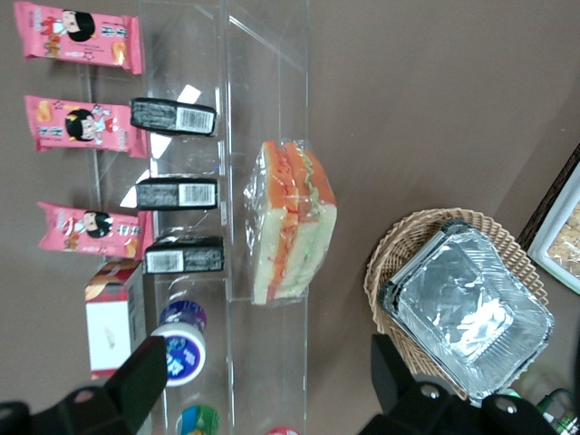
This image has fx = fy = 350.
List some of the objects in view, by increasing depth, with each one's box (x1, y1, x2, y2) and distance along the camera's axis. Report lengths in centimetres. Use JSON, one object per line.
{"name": "wrapped sandwich", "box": [246, 141, 336, 304], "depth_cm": 23.6}
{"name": "small black package", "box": [130, 98, 217, 136], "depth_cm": 30.9}
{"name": "small black package", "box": [136, 176, 218, 211], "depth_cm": 32.1}
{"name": "small black package", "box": [144, 236, 224, 274], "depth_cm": 32.9}
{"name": "pink snack packet", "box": [14, 2, 142, 74], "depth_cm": 34.8}
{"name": "white red box", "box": [85, 260, 146, 379], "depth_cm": 35.7}
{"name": "pink snack packet", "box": [24, 96, 149, 158], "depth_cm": 36.3}
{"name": "pink snack packet", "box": [38, 202, 153, 260], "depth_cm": 38.1}
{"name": "clear acrylic display stand", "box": [79, 0, 310, 435], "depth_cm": 44.5}
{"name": "wicker basket", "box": [364, 208, 548, 399], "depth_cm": 48.7}
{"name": "foil food container", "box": [380, 220, 555, 402], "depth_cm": 49.5}
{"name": "white tray", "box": [528, 165, 580, 294], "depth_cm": 52.8}

